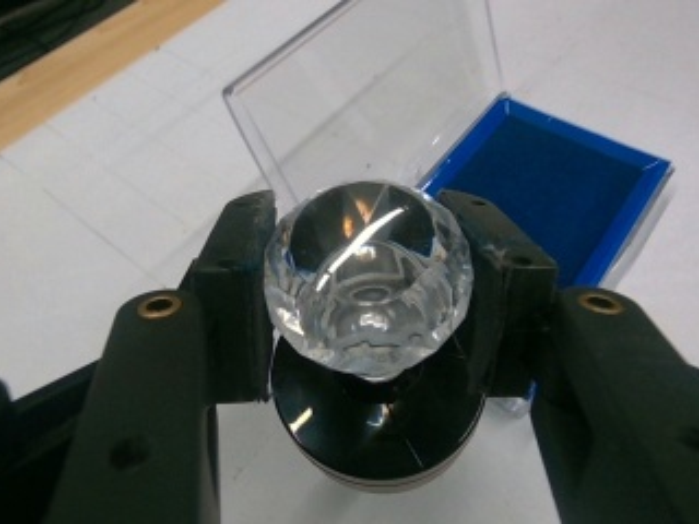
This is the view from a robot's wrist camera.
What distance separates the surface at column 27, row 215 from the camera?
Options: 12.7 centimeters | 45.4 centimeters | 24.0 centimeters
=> 24.0 centimeters
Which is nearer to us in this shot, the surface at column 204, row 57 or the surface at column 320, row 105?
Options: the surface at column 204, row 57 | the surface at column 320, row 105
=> the surface at column 320, row 105
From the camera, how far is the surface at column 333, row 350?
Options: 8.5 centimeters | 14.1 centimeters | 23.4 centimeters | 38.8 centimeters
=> 8.5 centimeters
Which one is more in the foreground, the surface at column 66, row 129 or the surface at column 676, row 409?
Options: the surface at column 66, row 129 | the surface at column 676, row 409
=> the surface at column 676, row 409
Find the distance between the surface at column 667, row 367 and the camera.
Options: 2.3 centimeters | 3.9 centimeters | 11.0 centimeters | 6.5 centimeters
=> 6.5 centimeters
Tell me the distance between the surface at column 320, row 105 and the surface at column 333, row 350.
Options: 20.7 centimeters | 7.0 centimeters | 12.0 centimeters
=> 12.0 centimeters
